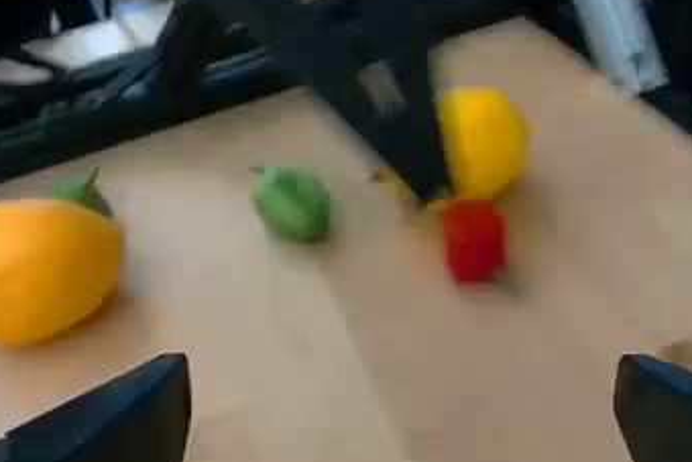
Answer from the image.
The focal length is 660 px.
[request] Which of the red pepper seen at (471, 218) or the yellow lemon seen at (23, 263) could be slid left, as the camera sees it, without getting any closer to the other?
[A] the yellow lemon
[B] the red pepper
[reply] [A] the yellow lemon
[request] If image x increased to the left instead, would the x of the yellow lemon seen at (23, 263) minus the x of the red pepper seen at (471, 218) be positive or negative?
[A] positive
[B] negative
[reply] [A] positive
